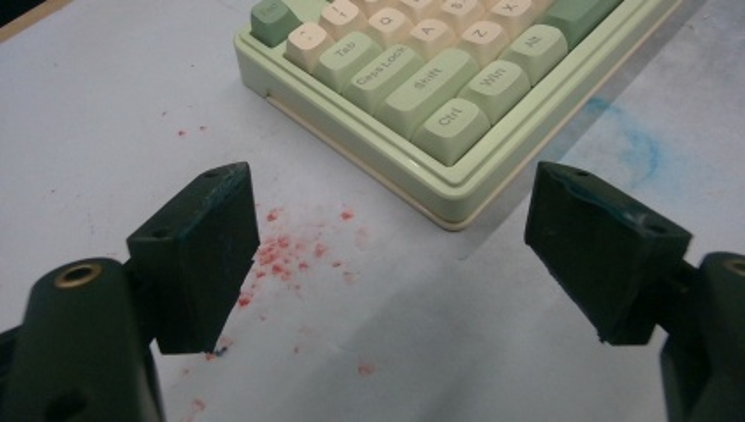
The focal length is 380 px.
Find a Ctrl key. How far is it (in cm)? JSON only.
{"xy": [455, 127], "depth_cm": 12.7}
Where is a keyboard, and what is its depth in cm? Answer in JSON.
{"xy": [436, 85], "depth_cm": 13.7}
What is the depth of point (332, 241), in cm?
14.7
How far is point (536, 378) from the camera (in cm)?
11.0
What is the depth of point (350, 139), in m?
0.15
